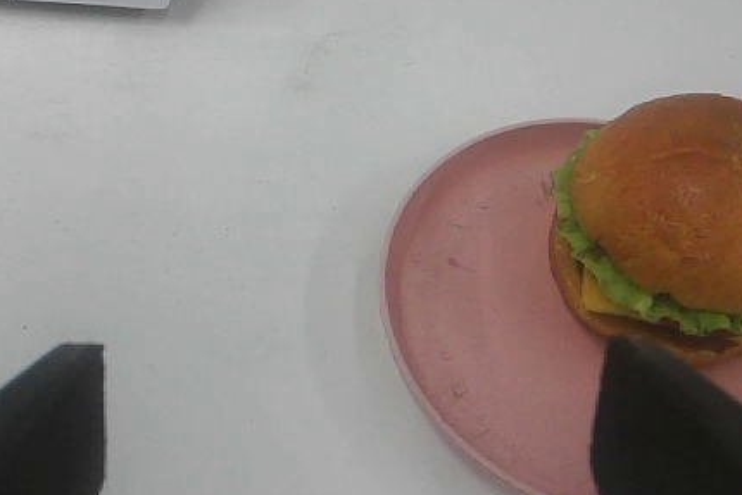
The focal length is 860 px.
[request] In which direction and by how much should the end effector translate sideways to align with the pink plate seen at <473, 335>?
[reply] Right by 2.3 inches.
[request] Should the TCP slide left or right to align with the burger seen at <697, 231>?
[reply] Right.
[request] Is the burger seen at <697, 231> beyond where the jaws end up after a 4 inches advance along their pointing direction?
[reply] Yes.
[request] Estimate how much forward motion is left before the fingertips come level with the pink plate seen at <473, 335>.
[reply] 9.3 inches.
